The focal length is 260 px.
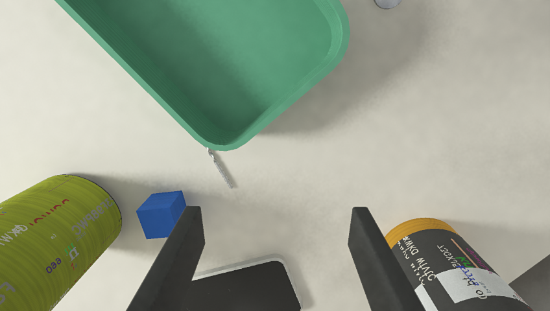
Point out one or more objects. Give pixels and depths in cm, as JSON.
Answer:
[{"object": "cube", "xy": [161, 213], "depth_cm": 19.3}, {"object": "tray", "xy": [220, 56], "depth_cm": 17.4}, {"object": "phone", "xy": [245, 287], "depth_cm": 24.1}, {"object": "can", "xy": [52, 240], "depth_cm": 16.1}]

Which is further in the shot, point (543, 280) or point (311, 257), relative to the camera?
point (543, 280)

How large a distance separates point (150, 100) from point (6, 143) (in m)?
0.12

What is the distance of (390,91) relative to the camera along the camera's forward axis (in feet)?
0.60

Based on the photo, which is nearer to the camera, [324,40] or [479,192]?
[324,40]

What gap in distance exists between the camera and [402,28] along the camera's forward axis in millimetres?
168

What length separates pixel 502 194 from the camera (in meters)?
0.21

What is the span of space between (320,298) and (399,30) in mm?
240

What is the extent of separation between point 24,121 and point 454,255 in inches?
12.82

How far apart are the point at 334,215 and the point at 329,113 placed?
0.287ft

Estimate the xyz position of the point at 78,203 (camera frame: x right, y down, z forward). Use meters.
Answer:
(-0.142, 0.034, 0.188)

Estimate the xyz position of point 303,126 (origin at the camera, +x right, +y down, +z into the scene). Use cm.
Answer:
(2.1, -2.1, 19.3)

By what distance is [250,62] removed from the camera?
0.17 meters

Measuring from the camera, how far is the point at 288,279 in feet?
0.78

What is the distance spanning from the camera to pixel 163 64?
0.18 meters

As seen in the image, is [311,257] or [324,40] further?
[311,257]

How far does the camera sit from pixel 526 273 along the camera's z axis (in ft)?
1.36

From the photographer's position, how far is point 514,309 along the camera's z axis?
14.0 cm
